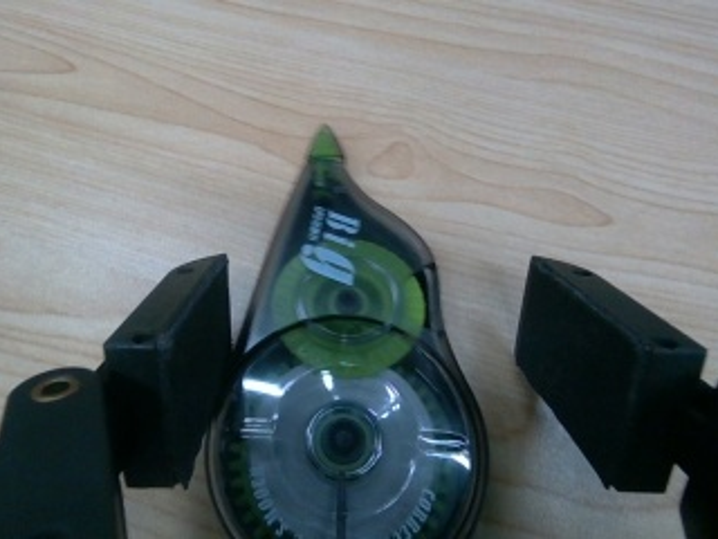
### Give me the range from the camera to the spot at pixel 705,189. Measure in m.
I'd say 0.138 m.

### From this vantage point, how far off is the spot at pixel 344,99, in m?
It's roughly 0.147 m from the lens.

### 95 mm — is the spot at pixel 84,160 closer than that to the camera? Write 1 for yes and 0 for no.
0

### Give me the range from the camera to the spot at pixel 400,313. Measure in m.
Close to 0.097 m.

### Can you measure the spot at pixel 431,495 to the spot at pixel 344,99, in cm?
11.1 cm or so.

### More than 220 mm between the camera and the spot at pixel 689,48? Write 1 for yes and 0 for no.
0

